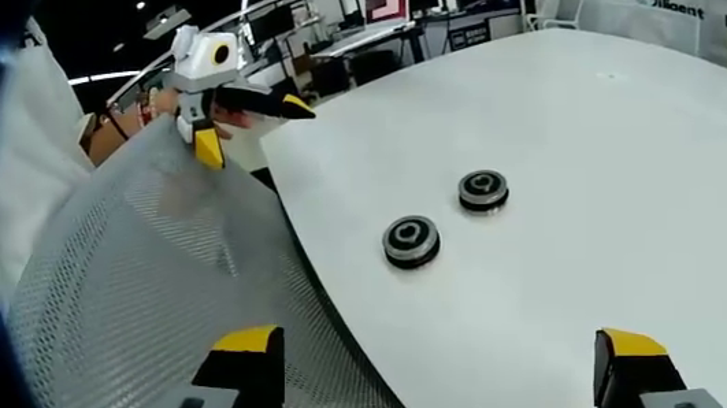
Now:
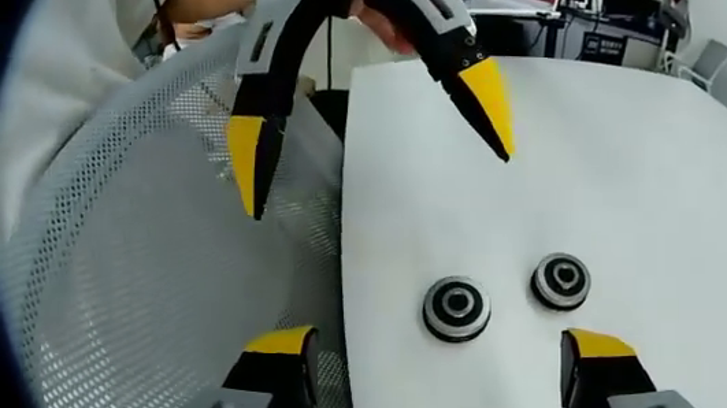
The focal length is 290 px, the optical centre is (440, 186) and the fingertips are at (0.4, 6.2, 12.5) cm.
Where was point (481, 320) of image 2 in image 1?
[430, 234]
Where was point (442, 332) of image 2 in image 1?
[406, 258]
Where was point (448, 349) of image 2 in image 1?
[418, 273]
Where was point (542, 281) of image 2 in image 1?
[466, 193]
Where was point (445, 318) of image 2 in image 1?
[402, 246]
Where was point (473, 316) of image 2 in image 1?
[423, 236]
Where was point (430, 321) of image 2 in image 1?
[393, 255]
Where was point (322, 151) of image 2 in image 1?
[261, 201]
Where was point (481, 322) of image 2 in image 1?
[430, 236]
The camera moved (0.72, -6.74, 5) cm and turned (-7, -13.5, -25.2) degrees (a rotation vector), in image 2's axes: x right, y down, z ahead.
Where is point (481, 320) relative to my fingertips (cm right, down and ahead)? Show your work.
Match in image 1: (430, 234)
Lens distortion: too large to triangulate
Depth by eye ~ 16.4 cm
Right of the camera ~ 2.5 cm
Down from the camera ~ 8.2 cm
From the fingertips = (right, down, depth) - fingertips = (2.5, 8.2, 16.4) - (0.4, 6.2, 12.5) = (2.1, 2.0, 3.9) cm
Between the fingers? no
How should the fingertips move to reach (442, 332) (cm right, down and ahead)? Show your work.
Match in image 1: (406, 258)
Lens distortion: too large to triangulate
Depth by eye ~ 16.3 cm
Right of the camera ~ 0.1 cm
Down from the camera ~ 8.9 cm
From the fingertips = (right, down, depth) - fingertips = (0.1, 8.9, 16.3) - (0.4, 6.2, 12.5) = (-0.3, 2.7, 3.8) cm
Between the fingers? no
